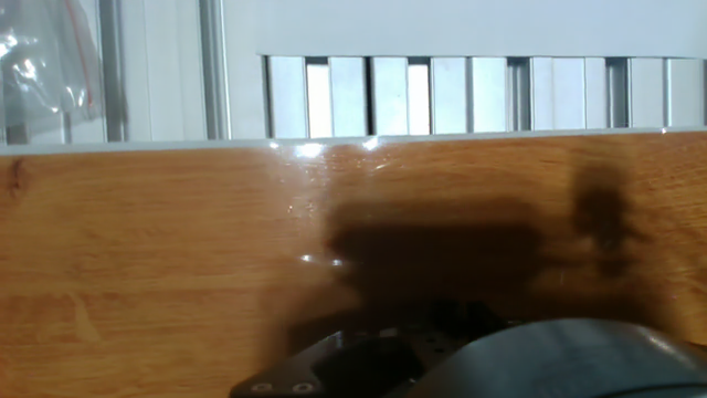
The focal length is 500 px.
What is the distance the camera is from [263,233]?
8.96 inches

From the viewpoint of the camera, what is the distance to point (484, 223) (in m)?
0.229

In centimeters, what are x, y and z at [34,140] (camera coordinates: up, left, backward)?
(2.7, 14.6, -22.4)

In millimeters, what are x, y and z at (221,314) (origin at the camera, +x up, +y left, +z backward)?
(-52, 63, -228)

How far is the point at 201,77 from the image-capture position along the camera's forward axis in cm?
22.6

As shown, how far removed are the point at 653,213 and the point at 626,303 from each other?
4.3 centimetres

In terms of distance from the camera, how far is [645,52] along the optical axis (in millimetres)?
230

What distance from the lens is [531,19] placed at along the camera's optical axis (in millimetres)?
228

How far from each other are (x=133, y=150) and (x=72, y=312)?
78mm

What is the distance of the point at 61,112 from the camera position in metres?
0.224

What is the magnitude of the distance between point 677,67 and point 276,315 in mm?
217

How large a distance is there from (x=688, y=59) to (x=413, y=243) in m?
0.153

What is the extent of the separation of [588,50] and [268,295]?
0.604 ft

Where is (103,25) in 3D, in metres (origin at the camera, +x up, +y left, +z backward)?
(0.078, 0.115, -0.225)

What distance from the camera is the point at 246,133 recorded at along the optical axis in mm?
227

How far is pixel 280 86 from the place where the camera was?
0.227 metres

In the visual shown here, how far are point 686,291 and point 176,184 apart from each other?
0.240 m

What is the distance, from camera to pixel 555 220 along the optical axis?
23.0 cm
